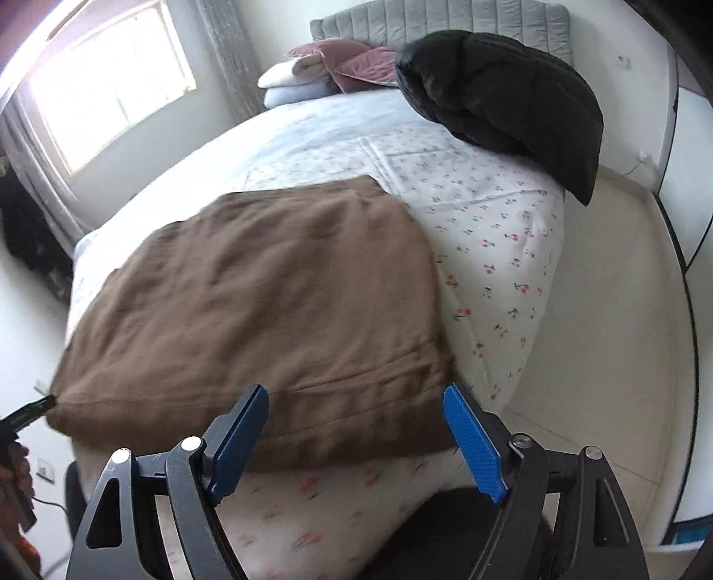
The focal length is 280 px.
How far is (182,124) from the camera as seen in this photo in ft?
5.344

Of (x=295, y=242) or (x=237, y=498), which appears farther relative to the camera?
(x=295, y=242)

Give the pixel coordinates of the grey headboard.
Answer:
[445, 17]

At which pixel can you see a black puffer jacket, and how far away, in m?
(503, 103), 0.263 m

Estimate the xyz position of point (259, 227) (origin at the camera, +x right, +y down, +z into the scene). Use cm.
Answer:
(-11.7, -9.7, 30.2)

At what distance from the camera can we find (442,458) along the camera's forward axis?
18.6cm

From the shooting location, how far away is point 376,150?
0.497 m

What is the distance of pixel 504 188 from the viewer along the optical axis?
336 mm

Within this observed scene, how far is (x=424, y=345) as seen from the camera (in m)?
0.177

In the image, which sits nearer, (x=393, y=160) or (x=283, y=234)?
(x=283, y=234)

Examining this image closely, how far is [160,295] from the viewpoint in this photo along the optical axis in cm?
28.4

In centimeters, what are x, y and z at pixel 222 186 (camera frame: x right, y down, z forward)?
(-34.2, -30.8, 58.3)

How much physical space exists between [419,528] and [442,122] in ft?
1.817

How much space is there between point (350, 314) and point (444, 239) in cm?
14.5

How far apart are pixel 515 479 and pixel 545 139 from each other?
439mm

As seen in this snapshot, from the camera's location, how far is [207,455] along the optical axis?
0.219 ft

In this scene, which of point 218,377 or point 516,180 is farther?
point 516,180

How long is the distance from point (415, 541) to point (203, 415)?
7.13 inches

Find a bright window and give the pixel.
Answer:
[111, 89]

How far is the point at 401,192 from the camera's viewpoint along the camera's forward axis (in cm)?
37.1
